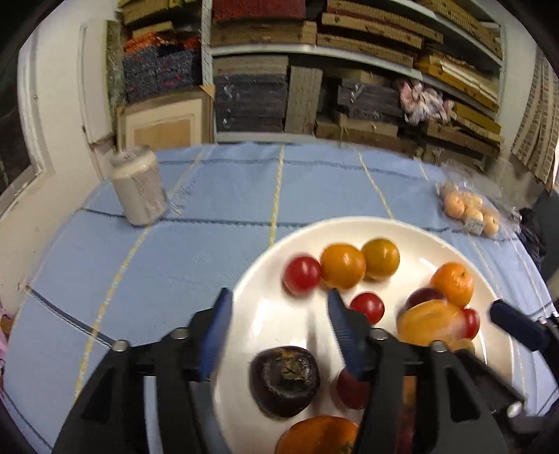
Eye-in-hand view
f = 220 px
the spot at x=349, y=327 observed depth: 86mm
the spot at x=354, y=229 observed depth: 200mm
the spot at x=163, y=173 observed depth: 338mm
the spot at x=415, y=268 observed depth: 191mm
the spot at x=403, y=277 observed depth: 185mm
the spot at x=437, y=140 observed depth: 918mm
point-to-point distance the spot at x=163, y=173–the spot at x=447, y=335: 434mm
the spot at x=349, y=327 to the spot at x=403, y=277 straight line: 134mm
